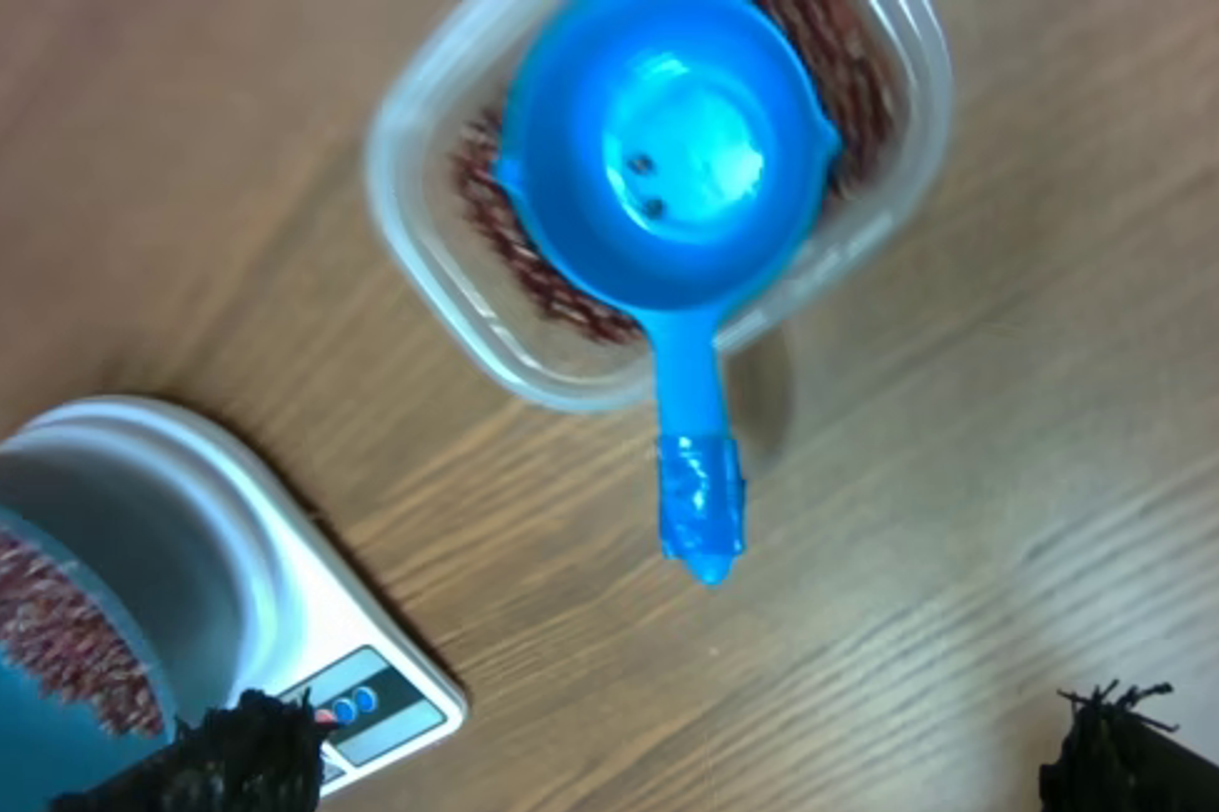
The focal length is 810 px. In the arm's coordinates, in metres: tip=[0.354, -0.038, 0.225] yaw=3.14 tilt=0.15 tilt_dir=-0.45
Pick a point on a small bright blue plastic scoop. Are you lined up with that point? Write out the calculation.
Small bright blue plastic scoop: pixel (670, 141)
Going straight down, the gripper lands at: (783, 325)
Gap right in the image ≈ -0.037 m
Gap up in the image ≈ 0.066 m
Image right, in the arm's axes = (cos(yaw), sin(yaw)) = (cos(3.14), sin(3.14)) = (-1.000, 0.002)
Image up, in the arm's axes = (-sin(yaw), cos(yaw)) = (-0.002, -1.000)
Move = gap right · image right + gap up · image up = -0.037 · (-1.000, 0.002) + 0.066 · (-0.002, -1.000) = (0.037, -0.066) m
Target = tip + move = (0.354, -0.038) + (0.037, -0.066) = (0.391, -0.104) m
Distance to move = √(0.037² + (-0.066)²) = 0.076 m
Lined up (within 0.02 m)? 0.076 ≥ 0.02, so no
